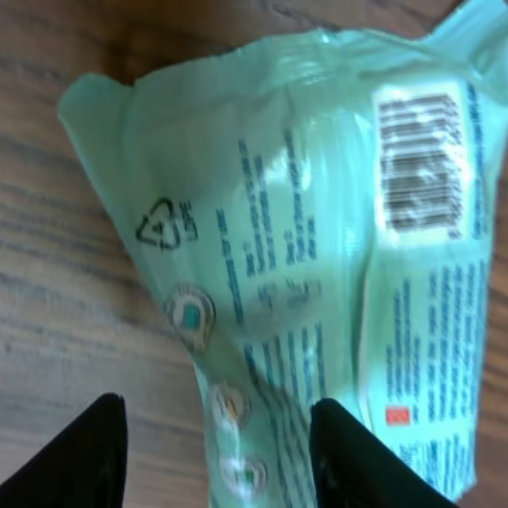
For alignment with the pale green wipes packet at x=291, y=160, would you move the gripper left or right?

right

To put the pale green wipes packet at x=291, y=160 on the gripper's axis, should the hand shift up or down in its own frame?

up

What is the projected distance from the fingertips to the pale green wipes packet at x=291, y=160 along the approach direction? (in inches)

0.6

